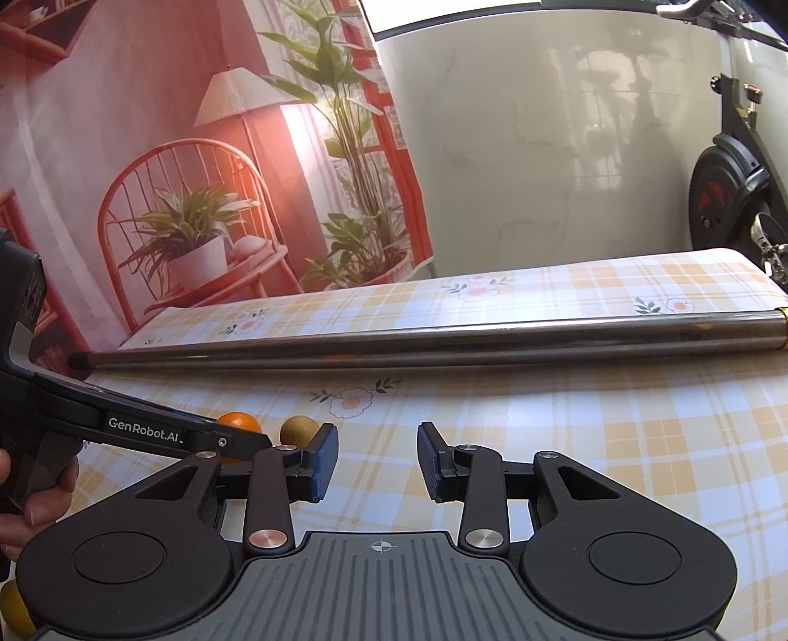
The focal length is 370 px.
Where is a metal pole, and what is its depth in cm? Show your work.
Pixel: (442, 352)
Edge pixels: (428, 327), (430, 365)
Apparent size = √((430 - 428)² + (365 - 327)²) = 38 px
True size ≈ 2.6 cm
Distance = focal length × true size / apparent size = 370 × 2.6 / 38 = 25.3 cm
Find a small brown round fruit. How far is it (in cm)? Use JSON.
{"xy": [296, 430], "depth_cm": 21.3}
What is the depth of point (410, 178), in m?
1.066
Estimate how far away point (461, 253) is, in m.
1.308
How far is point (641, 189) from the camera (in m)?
0.956
